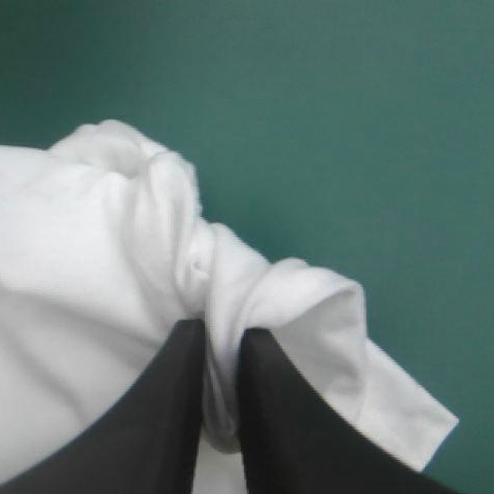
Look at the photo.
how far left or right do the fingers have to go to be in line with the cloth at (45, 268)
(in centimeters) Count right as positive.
-4.9

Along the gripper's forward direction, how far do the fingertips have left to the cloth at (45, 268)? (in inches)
1.0

